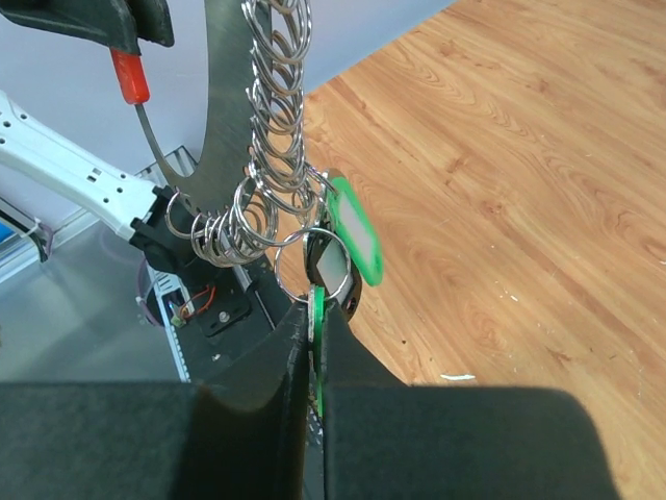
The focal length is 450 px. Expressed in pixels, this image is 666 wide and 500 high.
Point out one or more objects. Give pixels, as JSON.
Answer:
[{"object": "keys", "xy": [356, 235]}, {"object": "green key", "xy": [315, 304]}]

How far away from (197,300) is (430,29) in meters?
0.611

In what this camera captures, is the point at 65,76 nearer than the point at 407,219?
No

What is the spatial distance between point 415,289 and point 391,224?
10.2cm

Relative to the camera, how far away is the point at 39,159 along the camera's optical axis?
460 millimetres

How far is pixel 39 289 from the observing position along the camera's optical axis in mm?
734

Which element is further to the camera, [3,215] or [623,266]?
[3,215]

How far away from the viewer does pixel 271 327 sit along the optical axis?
55.7 cm

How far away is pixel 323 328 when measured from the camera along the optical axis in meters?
0.113

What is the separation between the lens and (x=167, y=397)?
3.3 centimetres

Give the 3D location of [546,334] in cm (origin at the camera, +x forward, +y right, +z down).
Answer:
(44.9, 21.7, 8.6)

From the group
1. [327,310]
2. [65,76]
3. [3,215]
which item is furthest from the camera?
[3,215]

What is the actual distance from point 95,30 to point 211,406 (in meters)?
0.148

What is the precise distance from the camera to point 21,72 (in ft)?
2.075

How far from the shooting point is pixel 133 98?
164 mm

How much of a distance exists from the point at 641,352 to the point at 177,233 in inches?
19.20

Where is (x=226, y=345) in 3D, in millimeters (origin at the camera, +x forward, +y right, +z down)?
(557, -132, 118)

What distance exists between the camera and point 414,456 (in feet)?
0.100
